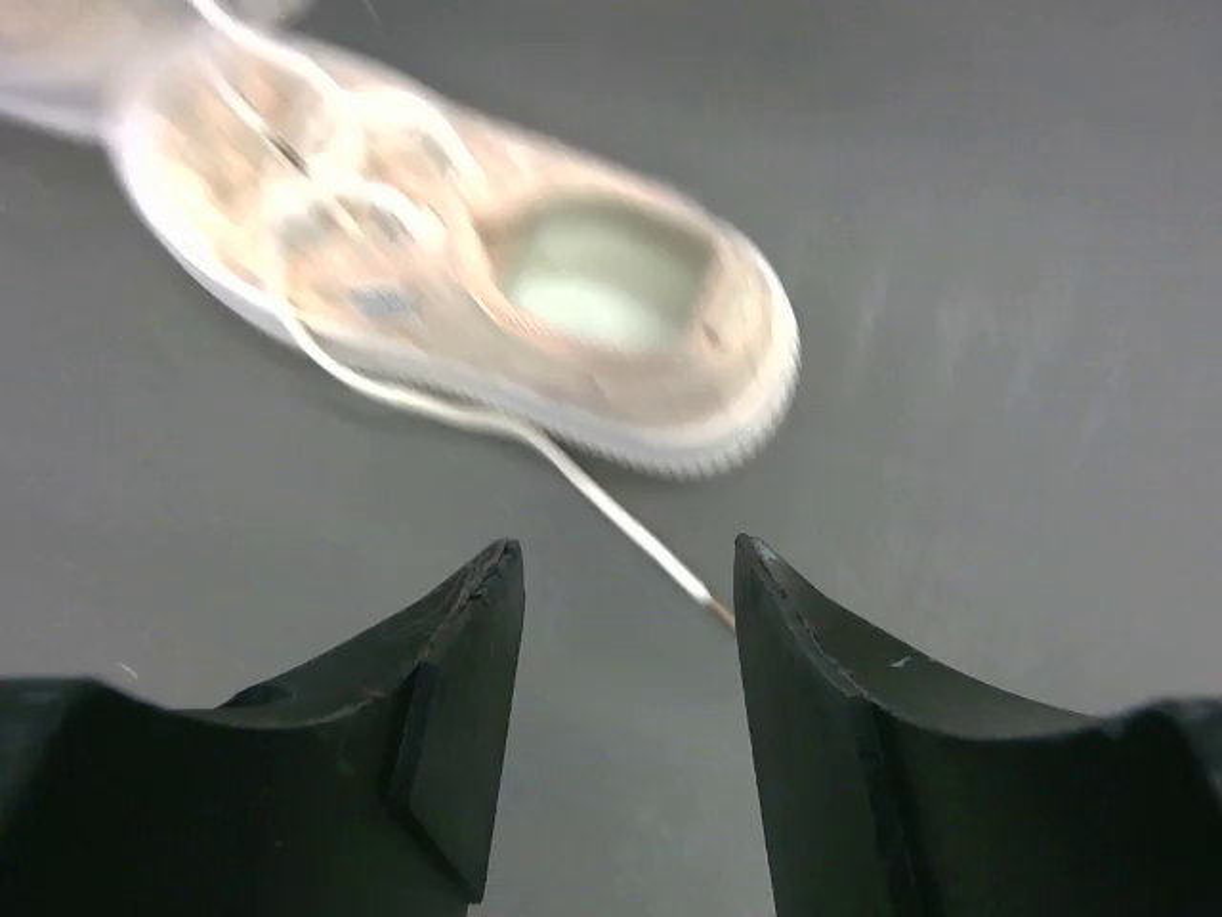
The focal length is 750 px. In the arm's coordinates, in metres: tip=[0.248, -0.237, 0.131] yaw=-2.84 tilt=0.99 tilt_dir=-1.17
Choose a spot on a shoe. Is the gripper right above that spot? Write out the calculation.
Shoe: pixel (489, 266)
Going straight down, the gripper lands at: (678, 550)
Error right in the picture ≈ -0.041 m
Error up in the picture ≈ 0.074 m
Picture right, in the arm's axes = (cos(yaw), sin(yaw)) = (cos(-2.84), sin(-2.84)) = (-0.955, -0.297)
Picture up, in the arm's axes = (-sin(yaw), cos(yaw)) = (0.297, -0.955)
Move = error right × picture right + error up × picture up = -0.041 × (-0.955, -0.297) + 0.074 × (0.297, -0.955) = (0.061, -0.058) m
Target = tip + move = (0.248, -0.237) + (0.061, -0.058) = (0.309, -0.295) m
Length of the move = √(0.061² + (-0.058)²) = 0.084 m
Lined up (within 0.02 m)? 0.084 ≥ 0.02, so no
